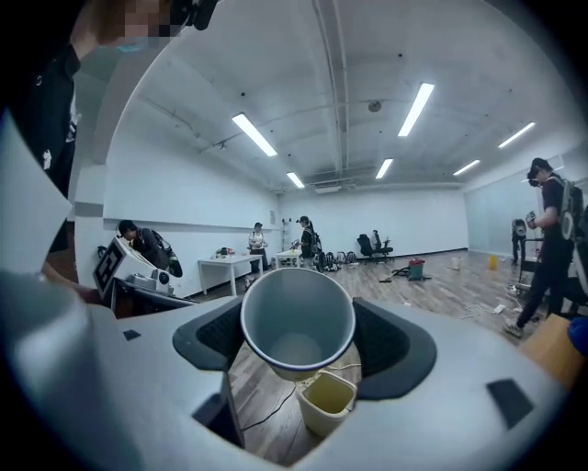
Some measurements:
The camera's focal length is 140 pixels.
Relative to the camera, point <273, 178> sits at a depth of 518 cm.
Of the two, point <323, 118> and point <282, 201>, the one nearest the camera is point <323, 118>.
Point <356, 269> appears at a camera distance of 432 cm.
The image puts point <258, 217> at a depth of 497 cm.
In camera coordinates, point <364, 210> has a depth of 554 cm.
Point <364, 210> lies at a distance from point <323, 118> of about 413 cm.
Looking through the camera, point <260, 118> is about 229 cm away.
